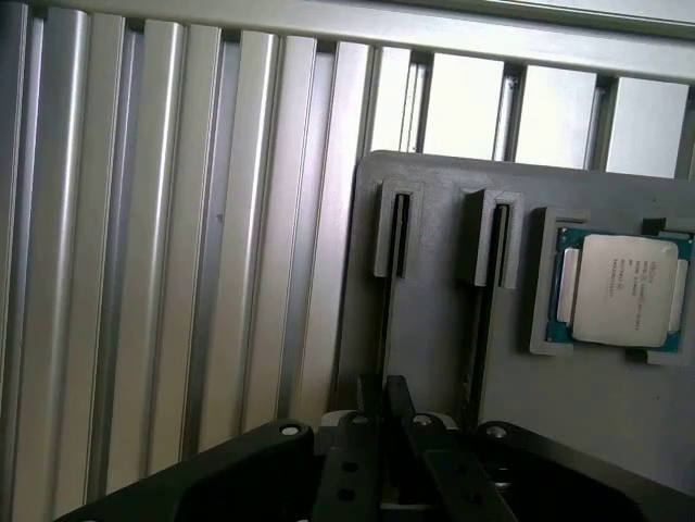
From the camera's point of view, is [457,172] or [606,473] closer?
[606,473]

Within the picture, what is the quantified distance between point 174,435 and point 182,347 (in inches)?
1.54

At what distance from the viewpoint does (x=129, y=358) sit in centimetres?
18.4

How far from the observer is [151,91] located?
0.179m

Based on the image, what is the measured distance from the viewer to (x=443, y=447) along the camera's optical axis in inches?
3.72

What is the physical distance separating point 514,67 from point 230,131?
0.408 feet

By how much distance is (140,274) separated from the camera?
0.183m

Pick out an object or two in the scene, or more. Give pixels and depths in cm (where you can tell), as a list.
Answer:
- processor (621,287): 16.2 cm
- ram (382,326)
- slatted desk (164,272): 18.4 cm

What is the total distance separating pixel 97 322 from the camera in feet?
0.601

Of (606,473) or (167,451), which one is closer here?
(606,473)

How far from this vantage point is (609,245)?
0.161 m

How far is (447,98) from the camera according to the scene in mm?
179

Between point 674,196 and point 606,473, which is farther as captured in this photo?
point 674,196

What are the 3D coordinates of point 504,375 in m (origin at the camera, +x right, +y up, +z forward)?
(0.066, -0.046, 0.178)

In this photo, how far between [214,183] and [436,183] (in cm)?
9.4

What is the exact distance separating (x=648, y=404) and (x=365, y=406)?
0.441ft

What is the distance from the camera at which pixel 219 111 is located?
0.182 m

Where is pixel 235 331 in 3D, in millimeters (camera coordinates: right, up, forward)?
(-48, -28, 184)
